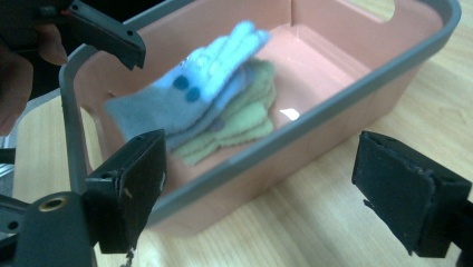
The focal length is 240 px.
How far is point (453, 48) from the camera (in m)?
0.242
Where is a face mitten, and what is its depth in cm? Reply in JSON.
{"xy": [166, 107], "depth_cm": 18.0}
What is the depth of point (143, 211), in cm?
7.3
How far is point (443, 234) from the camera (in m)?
0.062
